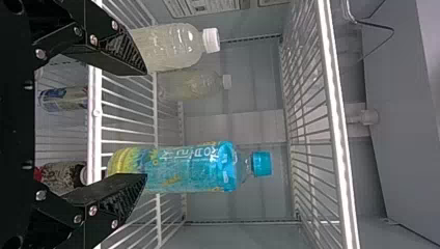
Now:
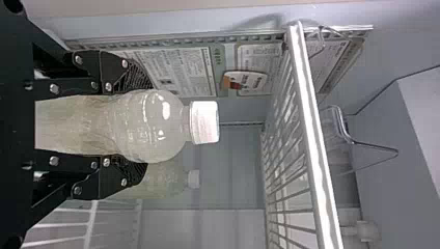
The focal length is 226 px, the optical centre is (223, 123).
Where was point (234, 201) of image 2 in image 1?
[257, 105]
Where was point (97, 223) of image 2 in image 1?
[157, 119]
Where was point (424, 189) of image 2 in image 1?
[418, 71]
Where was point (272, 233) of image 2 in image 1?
[290, 125]
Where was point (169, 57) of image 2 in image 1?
out of view
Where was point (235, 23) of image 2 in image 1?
out of view
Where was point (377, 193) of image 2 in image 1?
[380, 85]
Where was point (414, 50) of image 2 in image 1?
out of view
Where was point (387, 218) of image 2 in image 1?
[386, 103]
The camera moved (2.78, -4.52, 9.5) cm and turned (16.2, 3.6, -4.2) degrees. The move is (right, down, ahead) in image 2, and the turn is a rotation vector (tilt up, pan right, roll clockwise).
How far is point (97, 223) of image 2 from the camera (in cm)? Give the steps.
Match in image 1: (157, 119)
Lens distortion: small
Corrected for the turn = (157, 119) rotated by (-16.2, -3.6, 4.2) degrees = (137, 179)
Shift in y = 179 - 223 = -44 px
Pixels from centre = 179 - 123 = 56 px
Depth = (focal length · move down - pixels from centre · move ahead) / shift = (226 · (-4.52) - 56 · 9.5) / (-44) = (-1021.52 - 532) / (-44) = -1553.52 / (-44) = 35.3 cm
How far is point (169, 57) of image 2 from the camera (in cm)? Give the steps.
Match in image 1: out of view, so can't triangulate
Depth ≈ 31.4 cm
